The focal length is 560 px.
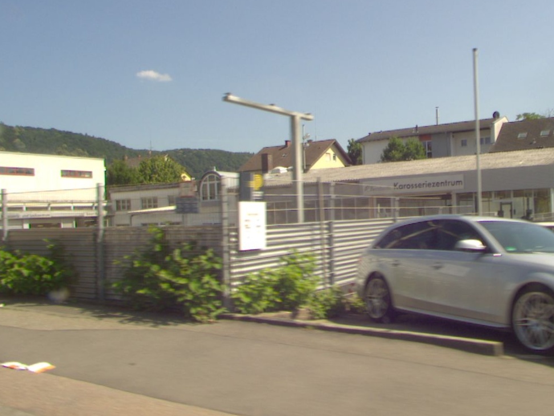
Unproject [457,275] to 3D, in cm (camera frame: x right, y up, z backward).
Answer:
(204, -73, -611)

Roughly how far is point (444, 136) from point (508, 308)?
2576 inches

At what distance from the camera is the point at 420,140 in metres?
69.7

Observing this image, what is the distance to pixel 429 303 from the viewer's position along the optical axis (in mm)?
6555

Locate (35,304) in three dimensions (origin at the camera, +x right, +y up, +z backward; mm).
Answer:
(-3687, -1436, -9119)

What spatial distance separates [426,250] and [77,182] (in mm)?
72576

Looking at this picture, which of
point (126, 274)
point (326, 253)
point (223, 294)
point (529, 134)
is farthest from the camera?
point (529, 134)

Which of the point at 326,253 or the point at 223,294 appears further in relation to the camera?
the point at 326,253

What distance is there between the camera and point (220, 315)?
6.77 m

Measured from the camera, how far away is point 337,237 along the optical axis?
29.8ft

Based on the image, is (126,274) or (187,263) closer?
(187,263)

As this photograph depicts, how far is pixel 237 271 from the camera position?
23.3 ft

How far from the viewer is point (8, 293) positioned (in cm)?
949

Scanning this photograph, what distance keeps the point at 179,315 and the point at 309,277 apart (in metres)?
2.03

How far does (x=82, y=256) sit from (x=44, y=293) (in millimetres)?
1022

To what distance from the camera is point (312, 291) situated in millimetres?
7653

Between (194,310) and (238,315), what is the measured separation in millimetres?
586

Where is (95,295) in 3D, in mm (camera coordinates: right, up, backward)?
(-2644, -1236, -8604)

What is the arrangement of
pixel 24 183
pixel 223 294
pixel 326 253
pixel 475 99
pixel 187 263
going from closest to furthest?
pixel 223 294 → pixel 187 263 → pixel 326 253 → pixel 475 99 → pixel 24 183

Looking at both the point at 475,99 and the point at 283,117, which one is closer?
the point at 283,117

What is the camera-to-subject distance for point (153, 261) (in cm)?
785

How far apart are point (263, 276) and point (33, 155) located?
228 ft

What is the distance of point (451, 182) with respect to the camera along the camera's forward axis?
28757 mm
